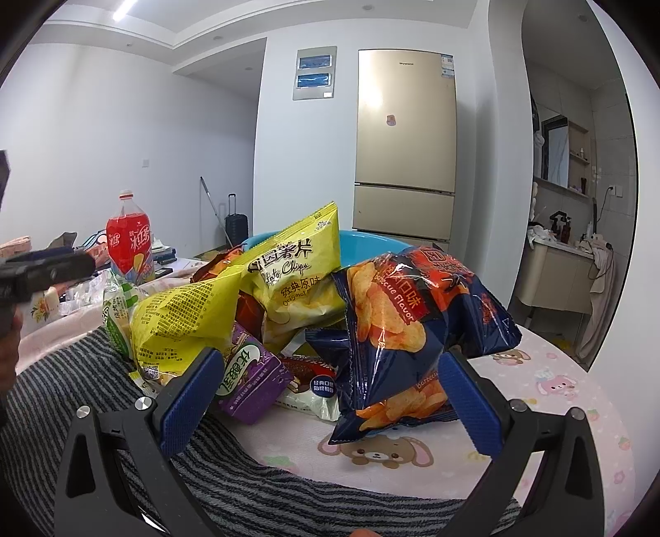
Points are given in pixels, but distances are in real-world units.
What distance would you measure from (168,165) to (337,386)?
3.042 meters

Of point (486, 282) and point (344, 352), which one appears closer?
point (344, 352)

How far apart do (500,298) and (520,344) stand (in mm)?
1184

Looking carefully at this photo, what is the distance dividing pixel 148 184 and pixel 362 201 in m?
2.303

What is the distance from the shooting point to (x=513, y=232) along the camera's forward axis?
3.732 feet

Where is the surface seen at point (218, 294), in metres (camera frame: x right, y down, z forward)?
(-0.078, 0.014, 0.168)

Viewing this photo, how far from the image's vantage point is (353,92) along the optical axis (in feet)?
4.973

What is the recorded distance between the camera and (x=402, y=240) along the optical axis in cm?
128.4

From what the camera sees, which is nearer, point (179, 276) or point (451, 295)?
point (451, 295)

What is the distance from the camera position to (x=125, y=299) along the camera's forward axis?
0.619 ft

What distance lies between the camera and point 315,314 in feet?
0.757

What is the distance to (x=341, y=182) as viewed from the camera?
1.782 m

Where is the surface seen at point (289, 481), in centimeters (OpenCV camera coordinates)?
(-2.6, 13.8, 12.8)

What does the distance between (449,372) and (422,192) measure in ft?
4.097

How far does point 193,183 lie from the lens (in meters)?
2.696

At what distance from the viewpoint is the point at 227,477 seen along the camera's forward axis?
12.2cm

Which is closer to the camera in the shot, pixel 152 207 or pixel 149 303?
pixel 149 303

